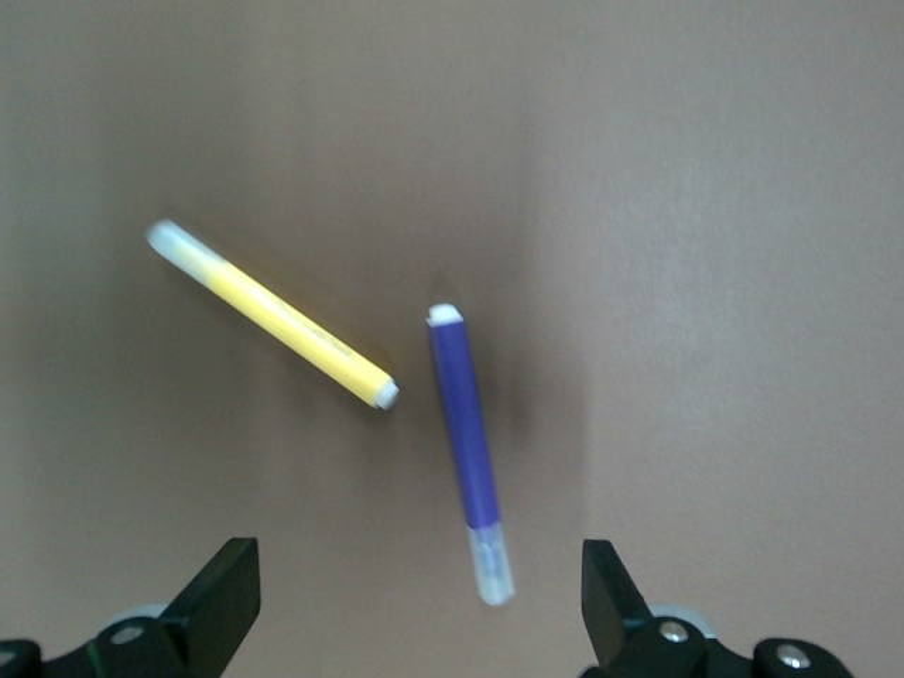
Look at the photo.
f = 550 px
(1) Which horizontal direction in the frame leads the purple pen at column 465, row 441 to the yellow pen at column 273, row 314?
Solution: left
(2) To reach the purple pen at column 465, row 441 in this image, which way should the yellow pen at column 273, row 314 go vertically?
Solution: down
